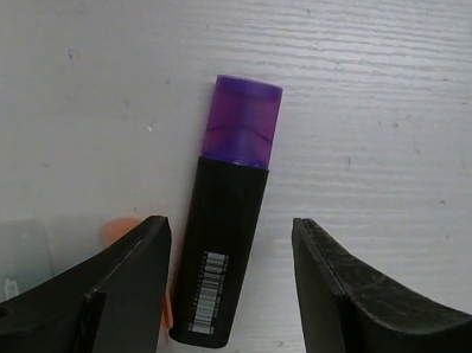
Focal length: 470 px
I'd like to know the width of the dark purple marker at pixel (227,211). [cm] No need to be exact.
3 cm
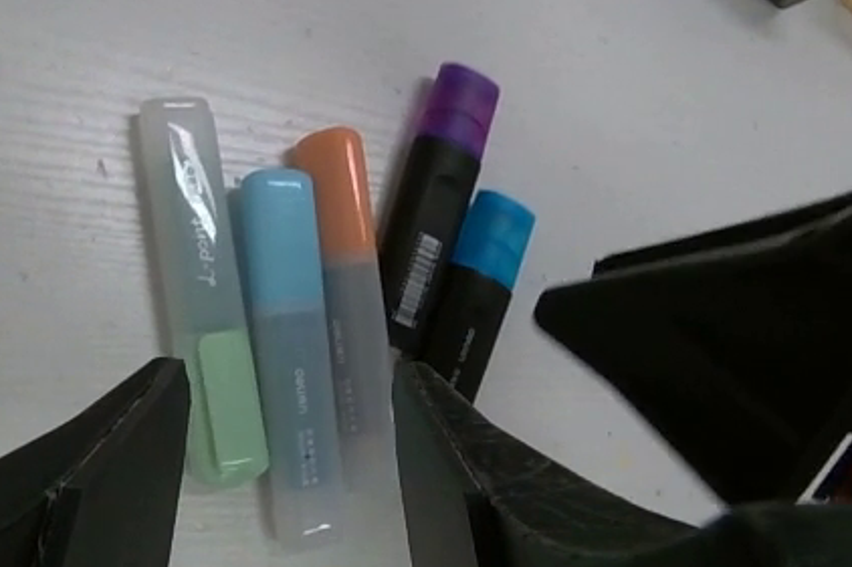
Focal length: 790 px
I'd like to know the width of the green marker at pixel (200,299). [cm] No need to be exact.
2 cm
